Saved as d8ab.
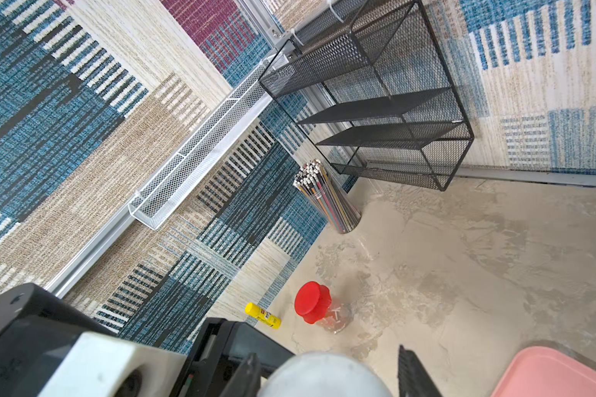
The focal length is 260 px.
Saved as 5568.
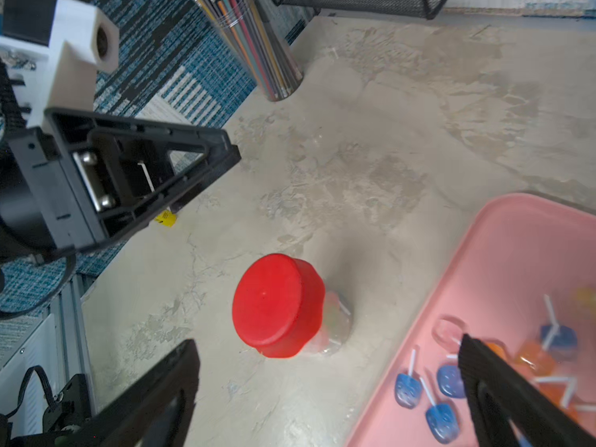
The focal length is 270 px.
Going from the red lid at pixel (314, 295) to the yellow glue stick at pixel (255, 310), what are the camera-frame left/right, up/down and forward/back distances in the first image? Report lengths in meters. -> left: 0.147 metres; down: 0.066 metres; forward: 0.122 metres
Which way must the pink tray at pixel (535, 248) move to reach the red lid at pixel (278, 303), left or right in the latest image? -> left
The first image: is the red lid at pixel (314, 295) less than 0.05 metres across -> no
